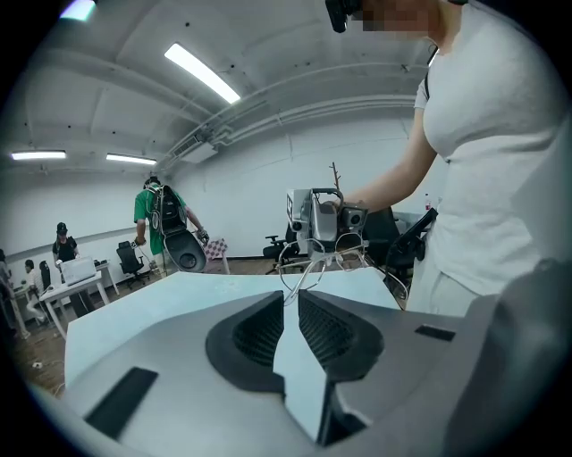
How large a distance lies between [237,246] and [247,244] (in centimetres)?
32.6

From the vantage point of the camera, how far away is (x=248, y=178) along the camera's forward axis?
306.5 centimetres

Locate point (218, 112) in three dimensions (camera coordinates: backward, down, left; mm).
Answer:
(-1878, -2080, 1278)

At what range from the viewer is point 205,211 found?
11.624ft

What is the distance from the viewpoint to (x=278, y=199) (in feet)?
9.664

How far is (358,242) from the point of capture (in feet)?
0.752

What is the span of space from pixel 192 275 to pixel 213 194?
328.0cm

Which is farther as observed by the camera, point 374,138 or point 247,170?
point 247,170

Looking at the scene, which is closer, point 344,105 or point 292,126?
point 344,105

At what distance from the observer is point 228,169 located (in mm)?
3171

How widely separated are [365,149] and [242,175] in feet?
9.192

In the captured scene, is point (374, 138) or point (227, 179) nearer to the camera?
point (374, 138)

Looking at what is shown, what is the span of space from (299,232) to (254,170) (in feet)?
10.361

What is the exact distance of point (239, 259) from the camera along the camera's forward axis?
3.403 m

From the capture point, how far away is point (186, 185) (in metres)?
3.638

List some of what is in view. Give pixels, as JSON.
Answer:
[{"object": "lenses", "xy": [343, 251]}]

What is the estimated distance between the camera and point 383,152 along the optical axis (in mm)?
2234

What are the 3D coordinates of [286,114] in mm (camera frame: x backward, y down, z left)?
(-2125, -2109, 38)
